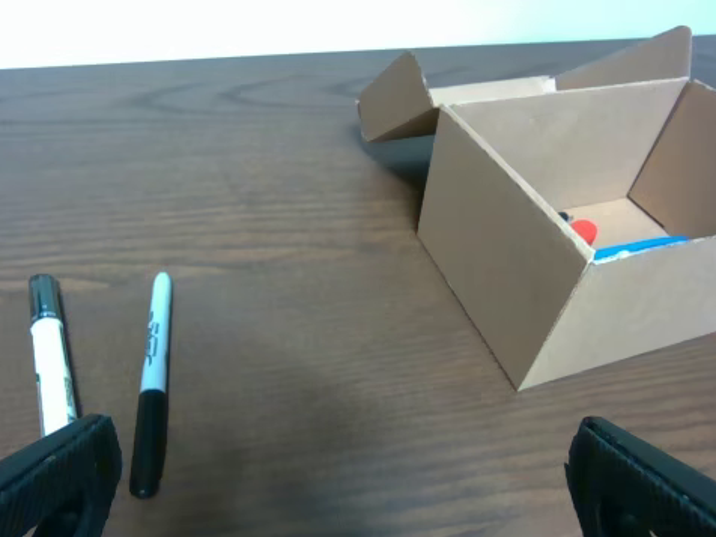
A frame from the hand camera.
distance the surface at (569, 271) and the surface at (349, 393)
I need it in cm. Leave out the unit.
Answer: 12.4
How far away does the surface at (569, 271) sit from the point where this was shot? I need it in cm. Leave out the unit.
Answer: 20.8
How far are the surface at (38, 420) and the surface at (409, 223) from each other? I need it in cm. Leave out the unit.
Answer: 25.9
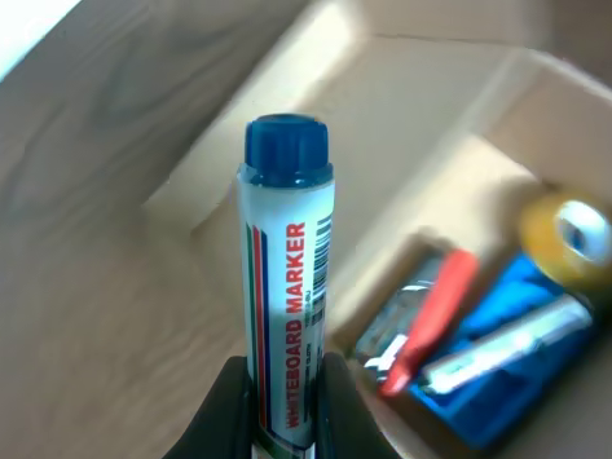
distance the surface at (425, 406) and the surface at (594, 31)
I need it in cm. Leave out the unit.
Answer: 28.5
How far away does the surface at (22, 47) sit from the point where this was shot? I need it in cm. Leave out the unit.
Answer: 35.6
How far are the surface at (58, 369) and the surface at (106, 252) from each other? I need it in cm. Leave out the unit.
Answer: 9.6
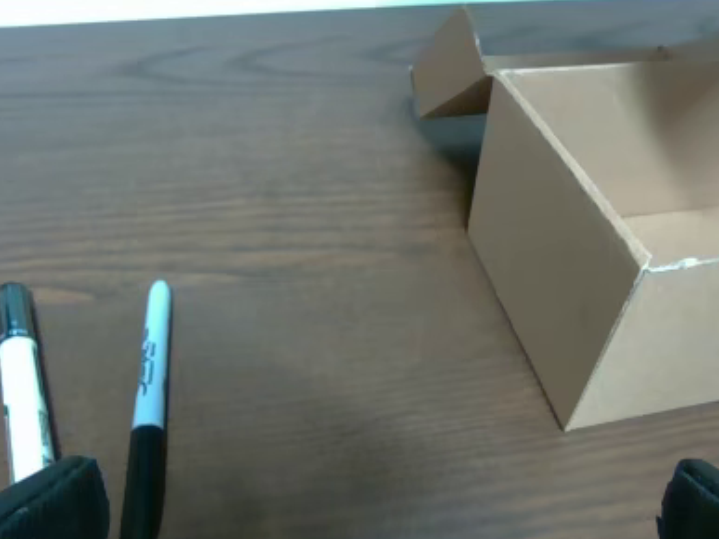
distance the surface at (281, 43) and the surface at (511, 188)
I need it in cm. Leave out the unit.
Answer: 32.4
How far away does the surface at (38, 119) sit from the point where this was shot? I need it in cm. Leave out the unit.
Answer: 43.1
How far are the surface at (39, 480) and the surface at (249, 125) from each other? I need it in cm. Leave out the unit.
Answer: 37.0
